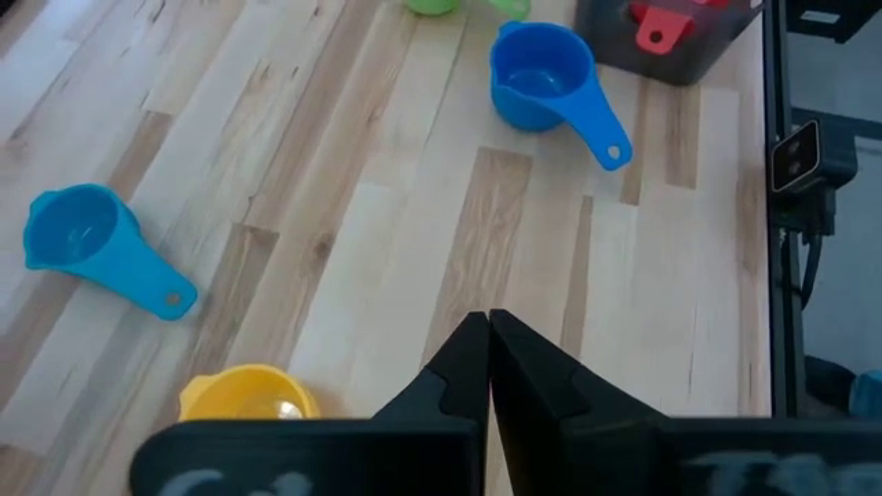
To line up with the yellow cup near x=252, y=391, the gripper must shift left.
The lateral move that lines the hand up with the blue cup near x=84, y=241 is 0.29 metres to the left.
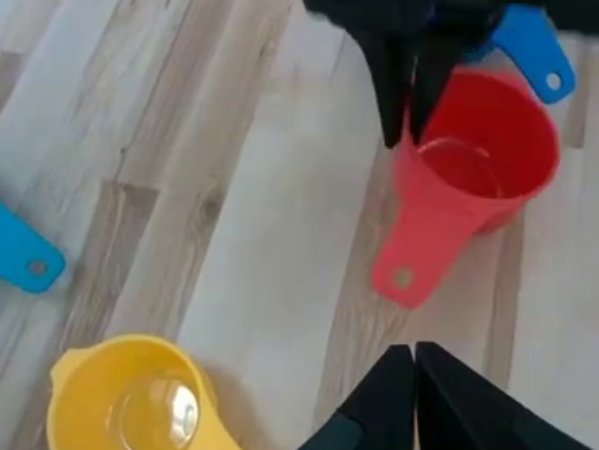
To line up with the yellow measuring cup near x=133, y=405, the gripper must shift left.
The lateral move that lines the hand up with the red cup near x=479, y=166 is 0.06 metres to the right.
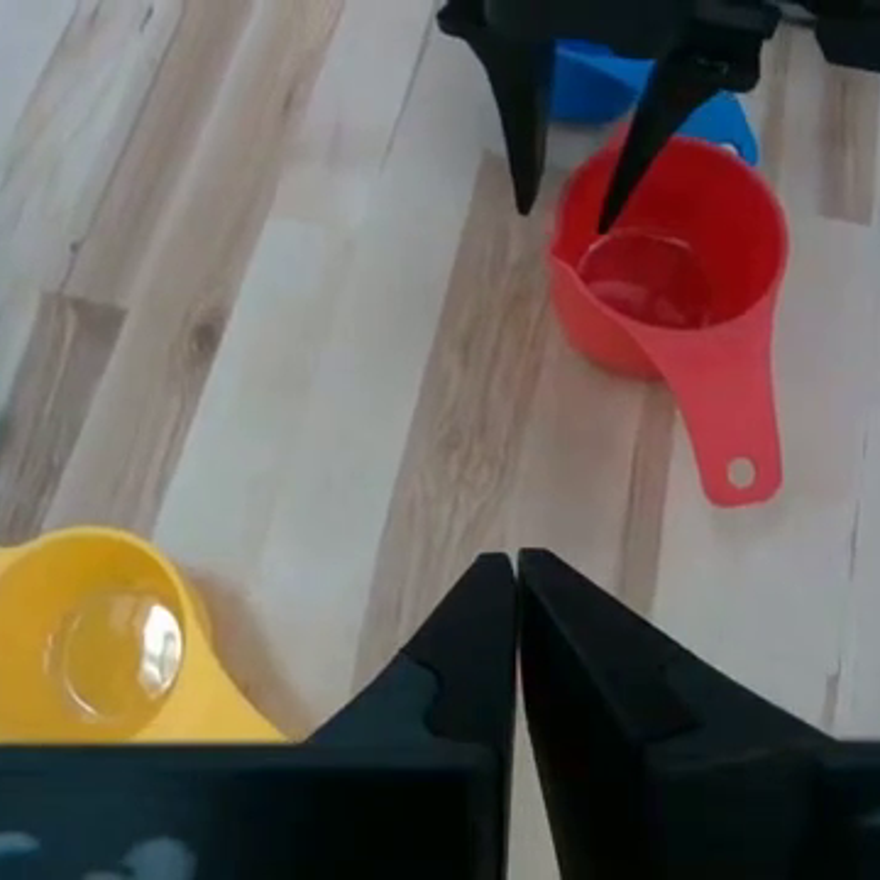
To line up with the yellow measuring cup near x=86, y=668, the gripper must shift left.
The lateral move that lines the hand up with the red measuring cup near x=668, y=282 is 0.09 metres to the right.
